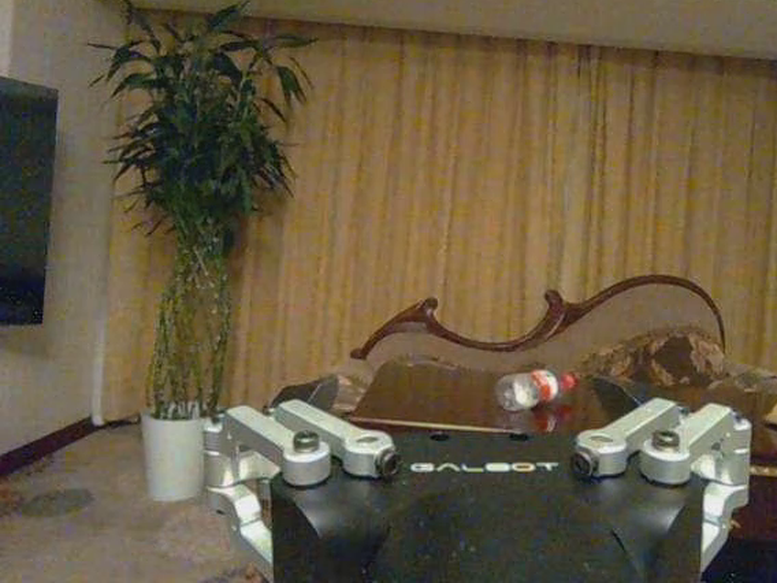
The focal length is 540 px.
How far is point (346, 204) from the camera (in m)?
2.974
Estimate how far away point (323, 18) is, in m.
2.878
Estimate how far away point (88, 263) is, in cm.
278.2
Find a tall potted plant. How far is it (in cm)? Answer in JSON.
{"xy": [201, 152], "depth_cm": 220.1}
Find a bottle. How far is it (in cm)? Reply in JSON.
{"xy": [517, 390], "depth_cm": 97.1}
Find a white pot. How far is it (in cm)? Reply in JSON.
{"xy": [171, 442], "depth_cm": 218.2}
